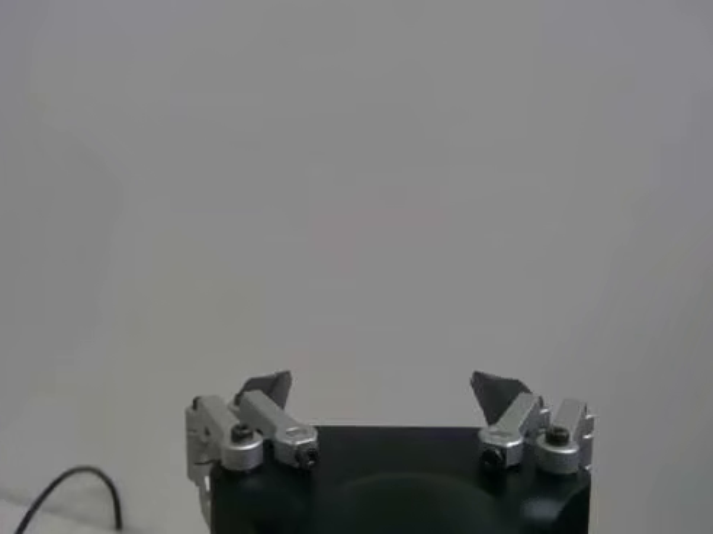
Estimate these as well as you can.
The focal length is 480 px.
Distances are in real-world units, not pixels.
pixel <28, 331> to pixel <601, 263> straight line - 0.659 m
depth to pixel <674, 450> - 0.395 m
camera-nearest of pixel <687, 134> and pixel <28, 331> - pixel <687, 134>
camera range to pixel <29, 314> - 0.597 m
camera-nearest of pixel <221, 282> and pixel <601, 263> - pixel <601, 263>
viewer distance to pixel <482, 216> - 0.434 m
